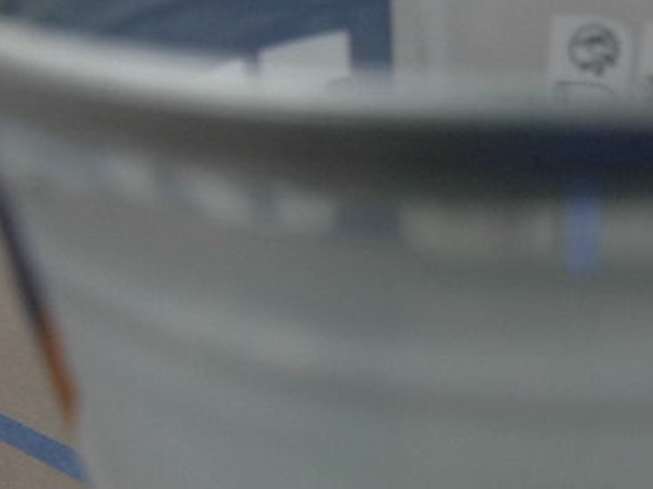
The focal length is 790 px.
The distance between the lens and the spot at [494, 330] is 14.2 cm.
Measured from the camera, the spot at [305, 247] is 15.8 cm away.
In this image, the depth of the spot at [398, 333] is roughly 14.8 cm.
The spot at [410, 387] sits 14.5 cm from the camera.
